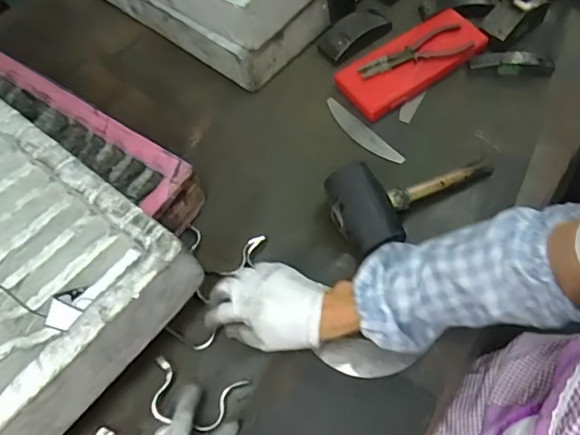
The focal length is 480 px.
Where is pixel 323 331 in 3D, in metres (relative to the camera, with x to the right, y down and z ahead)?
(0.038, 0.113, 0.505)

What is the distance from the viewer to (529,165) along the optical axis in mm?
636

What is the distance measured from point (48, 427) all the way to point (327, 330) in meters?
0.239

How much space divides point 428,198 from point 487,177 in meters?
0.098

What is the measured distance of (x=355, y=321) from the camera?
50.0cm

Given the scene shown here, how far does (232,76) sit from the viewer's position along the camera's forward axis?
2.477 ft

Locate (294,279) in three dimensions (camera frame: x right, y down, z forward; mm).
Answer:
(9, 64, 536)

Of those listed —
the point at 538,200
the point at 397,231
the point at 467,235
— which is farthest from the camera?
the point at 538,200

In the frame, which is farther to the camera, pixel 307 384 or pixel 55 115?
pixel 55 115

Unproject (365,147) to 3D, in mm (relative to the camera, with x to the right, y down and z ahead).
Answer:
(112, -103, 691)

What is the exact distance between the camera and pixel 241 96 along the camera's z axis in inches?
29.99

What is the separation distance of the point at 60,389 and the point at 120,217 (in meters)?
0.142

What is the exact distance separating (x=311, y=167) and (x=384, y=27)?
285 millimetres

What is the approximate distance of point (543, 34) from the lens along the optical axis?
775 millimetres

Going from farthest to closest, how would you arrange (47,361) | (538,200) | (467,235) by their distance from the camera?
1. (538,200)
2. (467,235)
3. (47,361)

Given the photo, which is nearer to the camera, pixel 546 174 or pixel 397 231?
pixel 397 231

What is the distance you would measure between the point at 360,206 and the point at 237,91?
31.8 cm

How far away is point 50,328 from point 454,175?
46.2 centimetres

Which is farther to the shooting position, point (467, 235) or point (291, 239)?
point (291, 239)

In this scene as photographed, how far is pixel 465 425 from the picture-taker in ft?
1.846

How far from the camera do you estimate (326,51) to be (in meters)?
0.752

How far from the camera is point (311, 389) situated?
0.566m

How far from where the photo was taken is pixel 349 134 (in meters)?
0.707
